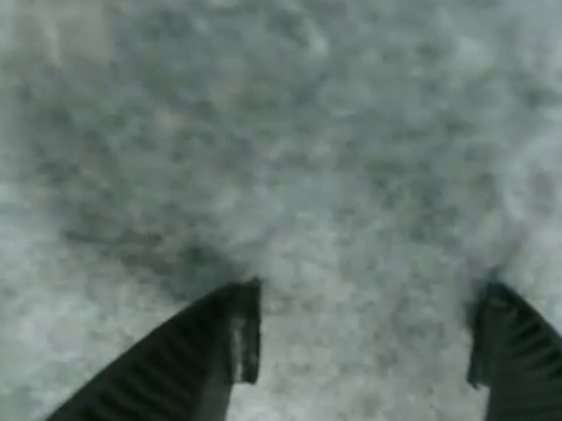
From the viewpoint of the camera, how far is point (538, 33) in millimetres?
96

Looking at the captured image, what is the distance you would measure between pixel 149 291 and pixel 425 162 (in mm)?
53

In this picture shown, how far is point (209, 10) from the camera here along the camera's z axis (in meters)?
0.10

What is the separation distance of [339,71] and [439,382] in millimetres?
61

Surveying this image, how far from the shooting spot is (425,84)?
0.327ft

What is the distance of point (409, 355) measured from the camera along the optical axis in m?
0.12

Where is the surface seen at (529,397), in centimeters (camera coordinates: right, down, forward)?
(3.5, 2.6, 9.3)

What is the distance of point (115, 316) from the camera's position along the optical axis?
4.75 inches

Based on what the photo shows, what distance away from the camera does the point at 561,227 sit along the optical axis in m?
0.11

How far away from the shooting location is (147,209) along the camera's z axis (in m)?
0.11

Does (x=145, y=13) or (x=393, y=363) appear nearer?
(x=145, y=13)

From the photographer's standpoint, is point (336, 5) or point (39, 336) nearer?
point (336, 5)

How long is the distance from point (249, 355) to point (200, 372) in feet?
0.05

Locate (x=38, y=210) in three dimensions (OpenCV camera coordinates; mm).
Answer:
(-41, 0, 113)

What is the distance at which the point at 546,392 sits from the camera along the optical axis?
0.09 meters

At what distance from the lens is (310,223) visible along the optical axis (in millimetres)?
111

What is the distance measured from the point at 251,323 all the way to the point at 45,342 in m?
0.04

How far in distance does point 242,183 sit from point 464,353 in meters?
0.05

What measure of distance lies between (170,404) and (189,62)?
51 millimetres

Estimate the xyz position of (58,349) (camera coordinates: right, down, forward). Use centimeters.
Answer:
(-4.1, 2.6, 12.4)
